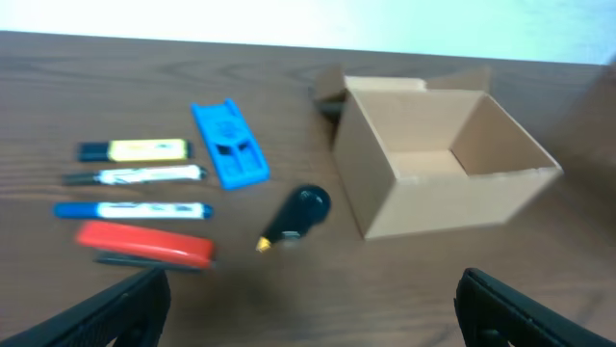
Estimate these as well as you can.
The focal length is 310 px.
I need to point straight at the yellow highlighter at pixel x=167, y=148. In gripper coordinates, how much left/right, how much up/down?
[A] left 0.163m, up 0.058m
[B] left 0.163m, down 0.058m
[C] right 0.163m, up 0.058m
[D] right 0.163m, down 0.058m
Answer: B
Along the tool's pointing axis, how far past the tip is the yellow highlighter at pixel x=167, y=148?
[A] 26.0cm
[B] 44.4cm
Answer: A
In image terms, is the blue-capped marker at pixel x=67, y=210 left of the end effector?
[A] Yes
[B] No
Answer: A
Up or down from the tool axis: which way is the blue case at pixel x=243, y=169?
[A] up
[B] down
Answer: B
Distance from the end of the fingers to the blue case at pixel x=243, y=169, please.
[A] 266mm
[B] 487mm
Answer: A
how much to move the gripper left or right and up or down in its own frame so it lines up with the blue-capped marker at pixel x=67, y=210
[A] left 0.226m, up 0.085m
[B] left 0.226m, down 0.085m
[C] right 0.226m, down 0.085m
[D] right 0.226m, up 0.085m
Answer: B
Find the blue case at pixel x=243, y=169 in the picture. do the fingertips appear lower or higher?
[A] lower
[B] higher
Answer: A
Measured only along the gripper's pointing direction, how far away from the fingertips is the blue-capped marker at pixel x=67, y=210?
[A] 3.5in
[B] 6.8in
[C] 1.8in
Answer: B
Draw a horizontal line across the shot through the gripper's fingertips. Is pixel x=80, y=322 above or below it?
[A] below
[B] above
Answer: A
